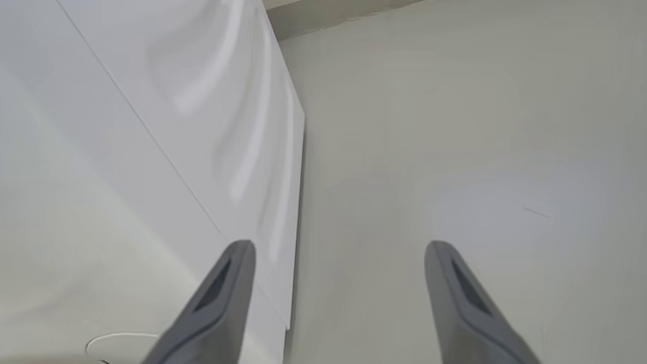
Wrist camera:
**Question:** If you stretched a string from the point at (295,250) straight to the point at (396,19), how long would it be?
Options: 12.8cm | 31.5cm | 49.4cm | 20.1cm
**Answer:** 49.4cm

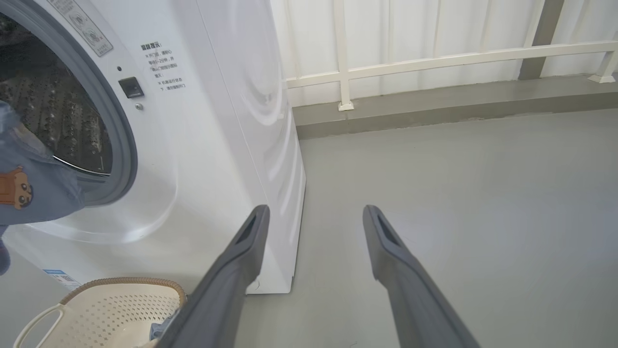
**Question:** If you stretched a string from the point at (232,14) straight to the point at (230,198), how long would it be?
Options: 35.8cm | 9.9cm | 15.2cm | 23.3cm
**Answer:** 23.3cm

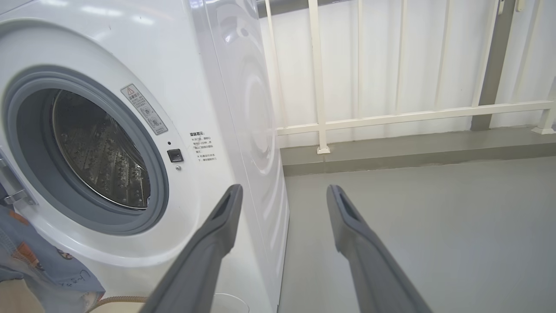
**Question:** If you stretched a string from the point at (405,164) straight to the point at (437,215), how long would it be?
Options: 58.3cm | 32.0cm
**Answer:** 32.0cm

